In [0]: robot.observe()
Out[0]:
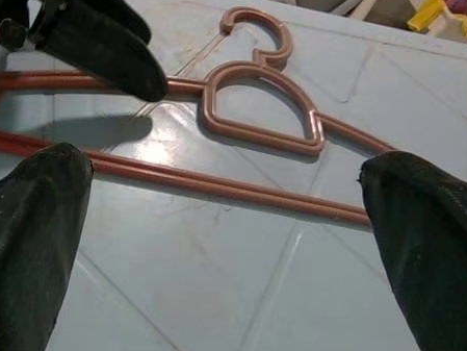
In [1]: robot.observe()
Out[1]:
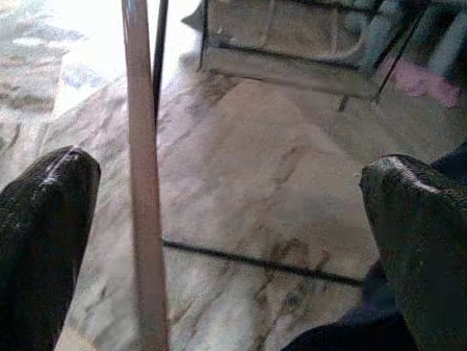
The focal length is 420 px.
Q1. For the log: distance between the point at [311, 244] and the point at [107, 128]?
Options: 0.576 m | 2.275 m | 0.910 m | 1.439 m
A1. 0.576 m

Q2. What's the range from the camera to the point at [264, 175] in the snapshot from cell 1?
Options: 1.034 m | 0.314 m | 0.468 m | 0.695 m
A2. 1.034 m

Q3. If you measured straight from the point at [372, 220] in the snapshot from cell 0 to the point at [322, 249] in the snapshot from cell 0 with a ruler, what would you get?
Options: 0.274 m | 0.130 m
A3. 0.130 m

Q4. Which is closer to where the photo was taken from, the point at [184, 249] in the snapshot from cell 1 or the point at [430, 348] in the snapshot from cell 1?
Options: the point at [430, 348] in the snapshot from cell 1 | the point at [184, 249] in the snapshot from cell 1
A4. the point at [430, 348] in the snapshot from cell 1

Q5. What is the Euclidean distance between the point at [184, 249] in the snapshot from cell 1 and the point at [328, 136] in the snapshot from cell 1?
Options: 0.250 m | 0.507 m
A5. 0.507 m

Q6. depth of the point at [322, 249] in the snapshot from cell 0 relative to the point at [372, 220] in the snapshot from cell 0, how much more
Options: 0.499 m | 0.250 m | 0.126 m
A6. 0.126 m

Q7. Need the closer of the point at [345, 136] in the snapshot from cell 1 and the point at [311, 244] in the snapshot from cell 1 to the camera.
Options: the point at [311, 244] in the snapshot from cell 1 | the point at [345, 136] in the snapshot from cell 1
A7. the point at [311, 244] in the snapshot from cell 1

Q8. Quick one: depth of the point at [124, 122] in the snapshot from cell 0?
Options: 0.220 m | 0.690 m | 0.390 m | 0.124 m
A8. 0.220 m

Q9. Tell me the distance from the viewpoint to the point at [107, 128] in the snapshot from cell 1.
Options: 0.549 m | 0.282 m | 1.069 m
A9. 1.069 m

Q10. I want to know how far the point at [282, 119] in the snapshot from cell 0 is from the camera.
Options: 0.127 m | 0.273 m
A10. 0.273 m

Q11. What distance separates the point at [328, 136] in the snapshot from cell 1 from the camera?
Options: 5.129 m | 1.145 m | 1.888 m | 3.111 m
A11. 1.145 m

